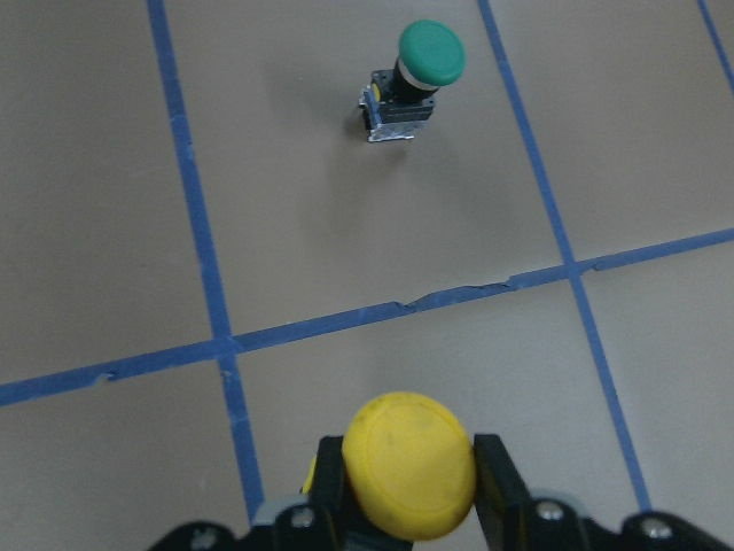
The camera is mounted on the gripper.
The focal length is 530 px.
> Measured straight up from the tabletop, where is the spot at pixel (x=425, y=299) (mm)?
0
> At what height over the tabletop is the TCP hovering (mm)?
141
